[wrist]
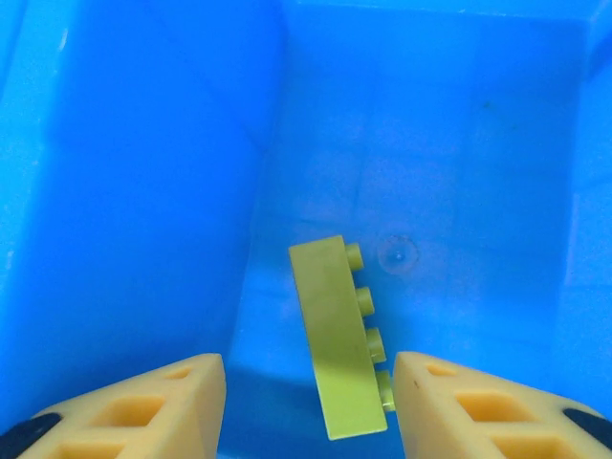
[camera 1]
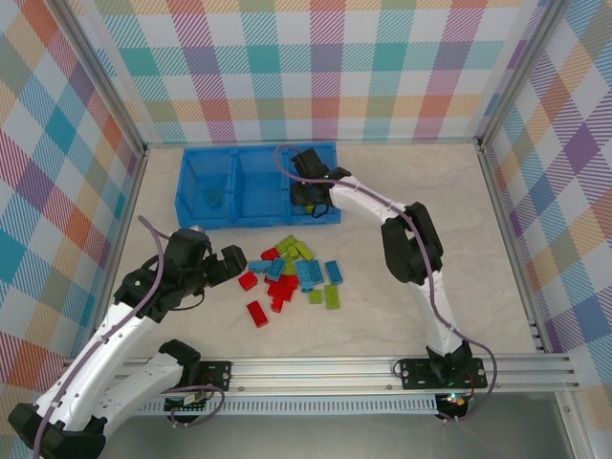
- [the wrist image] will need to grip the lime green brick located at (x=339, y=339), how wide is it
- 24mm wide.
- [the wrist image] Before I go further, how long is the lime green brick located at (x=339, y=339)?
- Best guess, 63mm.
